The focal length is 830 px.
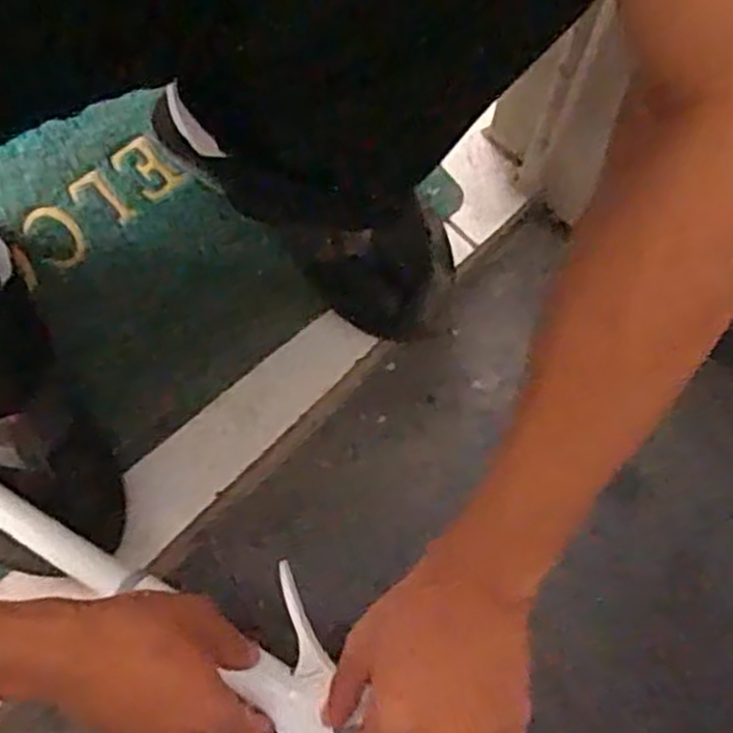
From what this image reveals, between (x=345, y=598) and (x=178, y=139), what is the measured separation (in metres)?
0.361

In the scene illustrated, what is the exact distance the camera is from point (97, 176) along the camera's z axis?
0.645 metres

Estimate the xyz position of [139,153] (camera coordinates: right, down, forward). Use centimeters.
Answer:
(-17.4, -16.2, 64.8)

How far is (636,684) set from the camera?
0.583 meters

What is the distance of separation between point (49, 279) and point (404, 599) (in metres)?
0.378

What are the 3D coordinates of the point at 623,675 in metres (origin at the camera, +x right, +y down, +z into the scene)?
(0.186, 0.224, 0.583)

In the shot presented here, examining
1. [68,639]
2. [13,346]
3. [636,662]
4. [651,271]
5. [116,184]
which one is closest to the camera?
[651,271]

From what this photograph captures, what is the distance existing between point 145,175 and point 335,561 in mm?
327

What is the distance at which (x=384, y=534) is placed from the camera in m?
0.608

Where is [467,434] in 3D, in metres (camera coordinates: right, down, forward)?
(0.078, 0.052, 0.625)

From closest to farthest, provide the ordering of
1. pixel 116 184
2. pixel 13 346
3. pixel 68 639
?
pixel 68 639 → pixel 13 346 → pixel 116 184

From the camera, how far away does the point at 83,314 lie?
62.0 cm

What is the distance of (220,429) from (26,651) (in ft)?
0.850

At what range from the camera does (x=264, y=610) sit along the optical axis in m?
0.592

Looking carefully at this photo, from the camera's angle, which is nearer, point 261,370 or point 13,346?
point 13,346

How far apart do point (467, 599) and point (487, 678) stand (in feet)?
0.124

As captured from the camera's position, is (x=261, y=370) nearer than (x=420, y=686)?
No

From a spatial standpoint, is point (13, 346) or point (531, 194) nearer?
point (13, 346)

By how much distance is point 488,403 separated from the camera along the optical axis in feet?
2.078

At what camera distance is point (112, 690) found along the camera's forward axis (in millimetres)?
378

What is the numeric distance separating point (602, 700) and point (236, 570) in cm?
27.8

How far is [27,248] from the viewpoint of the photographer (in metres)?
0.627

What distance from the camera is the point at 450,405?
63.6 centimetres
